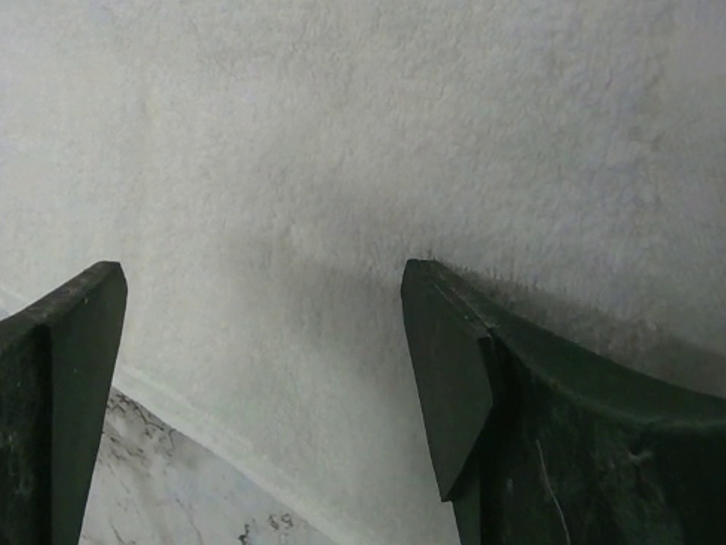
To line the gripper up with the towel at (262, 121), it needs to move 0.2 centimetres left.
